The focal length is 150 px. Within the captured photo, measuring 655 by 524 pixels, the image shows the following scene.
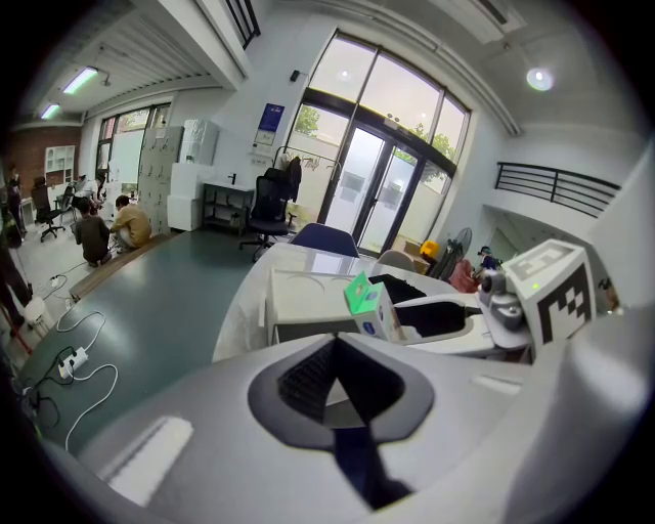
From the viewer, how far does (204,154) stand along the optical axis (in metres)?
1.545

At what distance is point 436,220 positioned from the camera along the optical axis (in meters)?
2.855

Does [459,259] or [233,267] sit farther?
[459,259]

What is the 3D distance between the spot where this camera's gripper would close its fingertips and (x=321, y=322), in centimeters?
14.0

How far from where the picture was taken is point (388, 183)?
101.55 inches

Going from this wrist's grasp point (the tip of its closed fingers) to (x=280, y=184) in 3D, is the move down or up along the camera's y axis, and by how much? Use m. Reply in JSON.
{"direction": "up", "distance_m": 1.070}

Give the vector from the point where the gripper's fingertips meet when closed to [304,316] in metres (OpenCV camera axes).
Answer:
(-0.048, 0.034, 0.119)

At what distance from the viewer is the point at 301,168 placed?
2.112 m

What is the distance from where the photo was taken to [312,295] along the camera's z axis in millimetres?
288

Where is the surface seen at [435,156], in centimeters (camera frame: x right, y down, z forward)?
(205.3, -205.0, 232.2)

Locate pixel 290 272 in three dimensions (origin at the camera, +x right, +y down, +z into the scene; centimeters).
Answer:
(-8.7, 2.6, 32.6)

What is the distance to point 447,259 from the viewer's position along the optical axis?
8.170ft

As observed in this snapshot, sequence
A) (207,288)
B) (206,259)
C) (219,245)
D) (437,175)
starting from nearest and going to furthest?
(207,288) → (206,259) → (219,245) → (437,175)

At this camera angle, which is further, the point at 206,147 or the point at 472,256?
the point at 472,256

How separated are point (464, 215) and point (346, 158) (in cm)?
247.5

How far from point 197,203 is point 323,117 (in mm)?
2372

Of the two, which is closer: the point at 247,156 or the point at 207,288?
the point at 207,288

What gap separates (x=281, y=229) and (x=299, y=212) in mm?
956

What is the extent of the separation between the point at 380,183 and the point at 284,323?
2.951 meters

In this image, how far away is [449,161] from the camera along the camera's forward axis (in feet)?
7.752

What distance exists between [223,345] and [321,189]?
2.631 meters

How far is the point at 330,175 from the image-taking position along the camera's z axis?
93.69 inches

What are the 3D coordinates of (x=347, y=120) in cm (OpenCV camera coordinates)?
(28.5, -235.6, 204.3)

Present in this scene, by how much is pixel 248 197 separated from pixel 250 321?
86.40 inches

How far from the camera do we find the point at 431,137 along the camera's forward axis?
216.3 centimetres

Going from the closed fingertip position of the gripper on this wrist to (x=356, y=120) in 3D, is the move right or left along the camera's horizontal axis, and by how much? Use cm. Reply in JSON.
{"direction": "right", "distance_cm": 43.0}

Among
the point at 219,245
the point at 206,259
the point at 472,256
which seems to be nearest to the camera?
the point at 206,259
